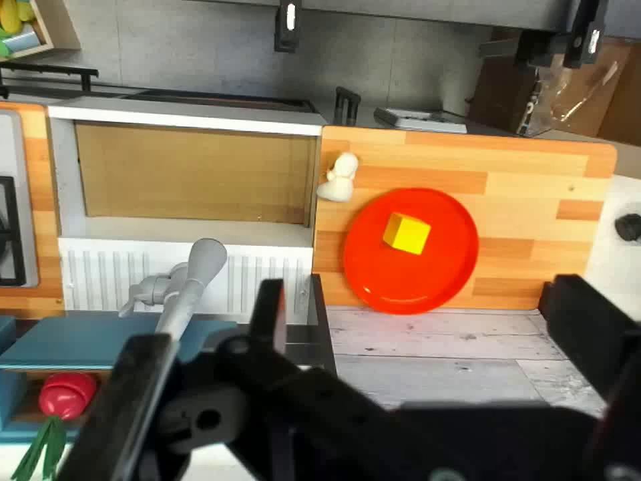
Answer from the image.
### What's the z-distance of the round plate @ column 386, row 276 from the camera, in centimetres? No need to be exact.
It's about 69 centimetres away.

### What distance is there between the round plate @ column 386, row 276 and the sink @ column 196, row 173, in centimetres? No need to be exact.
They're about 31 centimetres apart.

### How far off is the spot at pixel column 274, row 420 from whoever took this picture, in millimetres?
Roughly 94 millimetres.

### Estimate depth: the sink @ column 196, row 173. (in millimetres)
I'd estimate 718 millimetres.

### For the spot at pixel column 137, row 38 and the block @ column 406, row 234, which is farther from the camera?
The spot at pixel column 137, row 38, I'd say.

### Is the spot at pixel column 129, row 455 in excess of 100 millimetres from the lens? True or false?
False

